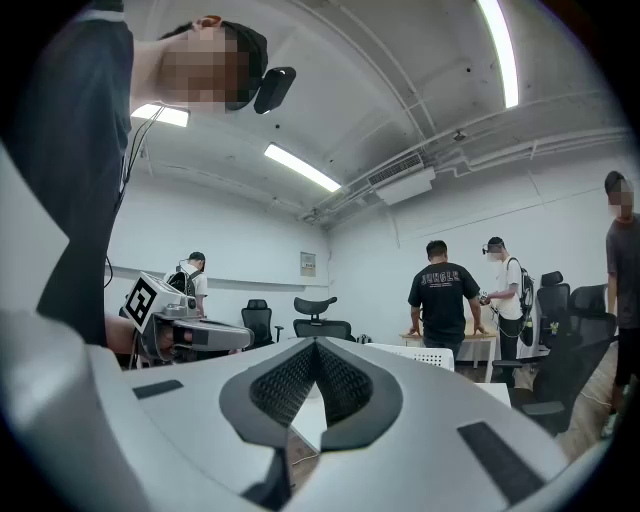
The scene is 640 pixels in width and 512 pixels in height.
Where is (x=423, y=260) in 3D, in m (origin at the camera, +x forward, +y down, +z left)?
(2.237, -0.014, -1.764)

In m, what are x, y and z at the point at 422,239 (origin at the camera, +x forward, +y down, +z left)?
(2.282, -0.375, -1.789)

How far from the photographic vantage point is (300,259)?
3.37 meters

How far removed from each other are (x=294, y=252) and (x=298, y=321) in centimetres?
217.3

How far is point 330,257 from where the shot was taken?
3.89 m

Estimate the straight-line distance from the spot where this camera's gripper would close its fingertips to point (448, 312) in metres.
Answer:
1.31

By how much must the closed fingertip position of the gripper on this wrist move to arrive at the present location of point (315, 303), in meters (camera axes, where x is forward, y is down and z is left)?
(1.021, 0.269, 0.013)

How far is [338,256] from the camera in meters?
3.70

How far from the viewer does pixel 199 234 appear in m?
2.08

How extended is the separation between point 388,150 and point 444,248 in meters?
1.95

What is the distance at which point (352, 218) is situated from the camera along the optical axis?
3.49 metres

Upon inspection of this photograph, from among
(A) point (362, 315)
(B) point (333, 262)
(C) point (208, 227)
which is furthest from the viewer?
(B) point (333, 262)

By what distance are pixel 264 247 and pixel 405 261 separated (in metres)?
2.64

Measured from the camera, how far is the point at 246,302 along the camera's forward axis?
247.6 cm

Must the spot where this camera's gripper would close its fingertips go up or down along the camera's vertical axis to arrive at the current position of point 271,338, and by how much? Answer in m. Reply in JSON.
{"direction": "down", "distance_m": 1.238}

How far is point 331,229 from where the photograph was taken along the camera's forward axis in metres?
3.98

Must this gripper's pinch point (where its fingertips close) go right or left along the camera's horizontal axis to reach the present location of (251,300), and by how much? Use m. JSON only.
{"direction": "left", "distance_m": 1.100}

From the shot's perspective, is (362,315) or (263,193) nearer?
(263,193)

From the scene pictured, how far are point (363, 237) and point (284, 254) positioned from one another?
5.724 feet

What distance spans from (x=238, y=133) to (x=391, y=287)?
3500 mm

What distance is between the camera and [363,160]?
7.457ft

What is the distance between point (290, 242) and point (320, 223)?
1.13m

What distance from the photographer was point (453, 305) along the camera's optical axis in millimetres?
883

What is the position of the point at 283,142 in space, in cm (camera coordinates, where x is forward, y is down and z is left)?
(189.2, -177.9, 51.7)

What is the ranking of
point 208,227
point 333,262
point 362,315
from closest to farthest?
point 208,227 → point 362,315 → point 333,262

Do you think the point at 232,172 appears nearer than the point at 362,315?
Yes
